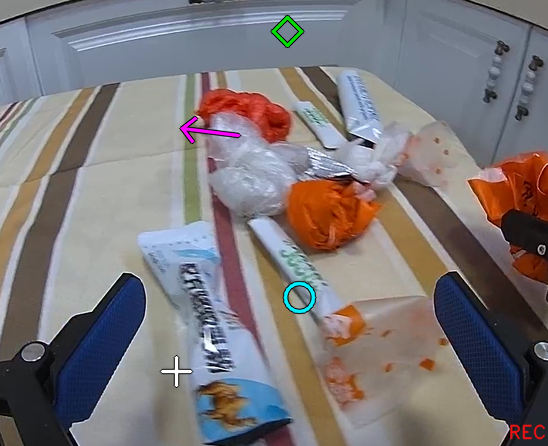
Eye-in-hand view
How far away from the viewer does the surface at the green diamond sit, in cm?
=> about 67.6 cm
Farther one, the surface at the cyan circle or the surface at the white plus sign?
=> the surface at the cyan circle
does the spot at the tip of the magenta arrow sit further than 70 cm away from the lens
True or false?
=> false
